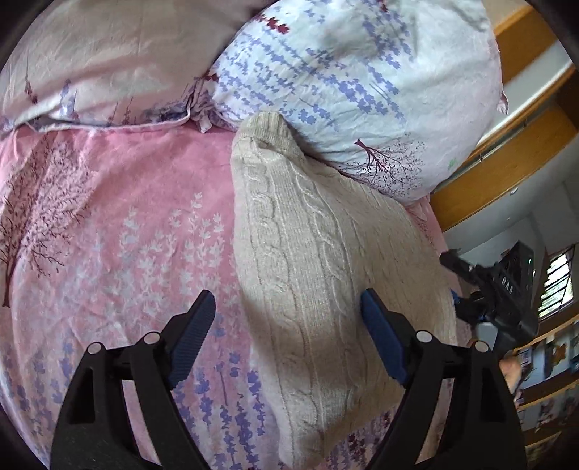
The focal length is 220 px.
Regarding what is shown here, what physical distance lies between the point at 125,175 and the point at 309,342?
0.159 metres

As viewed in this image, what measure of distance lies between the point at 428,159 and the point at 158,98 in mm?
299

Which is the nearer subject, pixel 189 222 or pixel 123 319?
pixel 123 319

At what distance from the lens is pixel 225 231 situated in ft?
0.502

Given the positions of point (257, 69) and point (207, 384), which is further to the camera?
point (257, 69)

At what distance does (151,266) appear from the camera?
0.114 metres

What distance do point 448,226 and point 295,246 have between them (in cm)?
167.1

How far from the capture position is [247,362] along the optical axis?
120 mm

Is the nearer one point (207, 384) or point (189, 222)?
point (207, 384)

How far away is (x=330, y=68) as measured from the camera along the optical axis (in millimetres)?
139

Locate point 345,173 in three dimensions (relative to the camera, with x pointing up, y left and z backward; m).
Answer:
(0.077, -0.071, -0.261)

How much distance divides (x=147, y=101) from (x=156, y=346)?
165mm

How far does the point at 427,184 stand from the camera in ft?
0.898

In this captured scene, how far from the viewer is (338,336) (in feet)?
0.331

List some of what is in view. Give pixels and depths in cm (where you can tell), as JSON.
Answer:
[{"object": "pale pink pillow", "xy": [109, 65]}, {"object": "cream sweater", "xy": [318, 271], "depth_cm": 11.2}, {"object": "pink bedsheet", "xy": [119, 231], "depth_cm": 10.9}, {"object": "white floral pillow", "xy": [362, 83], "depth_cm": 15.1}]

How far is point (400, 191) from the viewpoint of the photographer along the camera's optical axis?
0.278 m

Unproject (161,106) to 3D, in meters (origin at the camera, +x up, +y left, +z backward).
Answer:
(0.106, 0.104, -0.137)

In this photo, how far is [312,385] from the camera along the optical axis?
0.290 ft
